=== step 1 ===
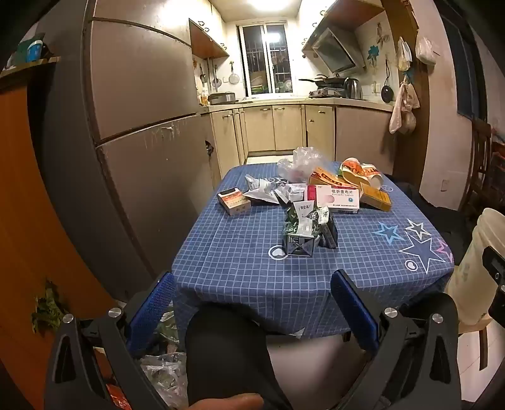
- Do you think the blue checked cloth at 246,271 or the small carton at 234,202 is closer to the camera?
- the blue checked cloth
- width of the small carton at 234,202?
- 5.5 centimetres
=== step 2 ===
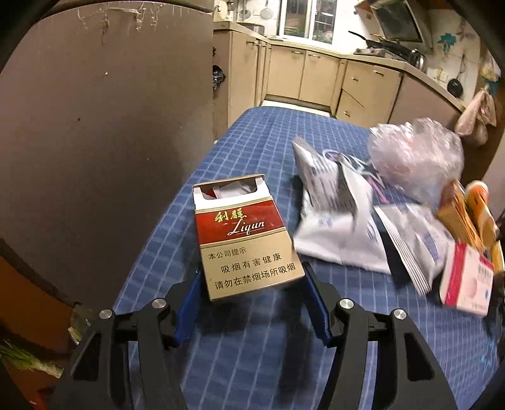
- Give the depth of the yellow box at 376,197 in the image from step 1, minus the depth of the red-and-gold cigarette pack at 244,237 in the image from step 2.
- 26.9 centimetres
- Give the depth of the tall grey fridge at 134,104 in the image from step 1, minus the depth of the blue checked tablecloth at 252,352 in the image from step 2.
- 28.0 centimetres
